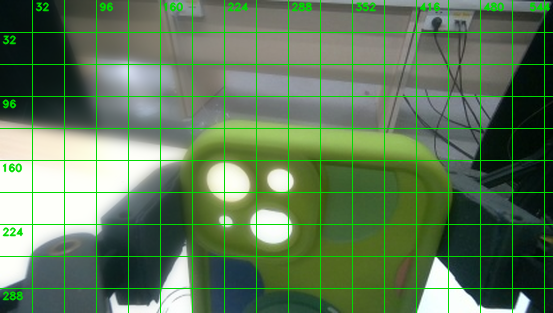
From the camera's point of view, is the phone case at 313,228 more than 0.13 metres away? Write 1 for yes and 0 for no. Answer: 0
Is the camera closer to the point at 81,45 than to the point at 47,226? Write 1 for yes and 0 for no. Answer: 0
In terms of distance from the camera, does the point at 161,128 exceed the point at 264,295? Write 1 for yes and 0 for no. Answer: 1
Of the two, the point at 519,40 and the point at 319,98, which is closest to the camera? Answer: the point at 519,40
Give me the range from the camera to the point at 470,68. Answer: 1.26 metres
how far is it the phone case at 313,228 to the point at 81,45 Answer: 2.04 metres
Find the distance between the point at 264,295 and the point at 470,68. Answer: 1.51 metres
